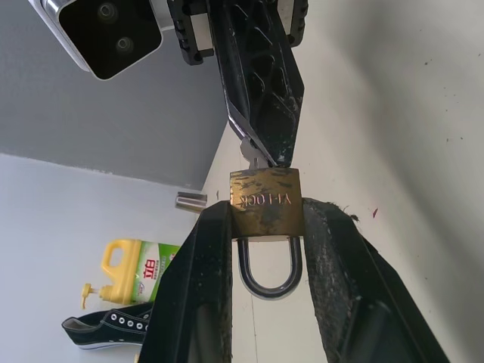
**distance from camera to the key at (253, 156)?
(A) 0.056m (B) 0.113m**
(B) 0.113m

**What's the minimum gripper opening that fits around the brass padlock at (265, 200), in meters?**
0.023m

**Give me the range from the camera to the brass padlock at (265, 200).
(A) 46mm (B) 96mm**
(B) 96mm

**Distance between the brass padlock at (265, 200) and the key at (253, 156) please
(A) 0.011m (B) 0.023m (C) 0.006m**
(B) 0.023m

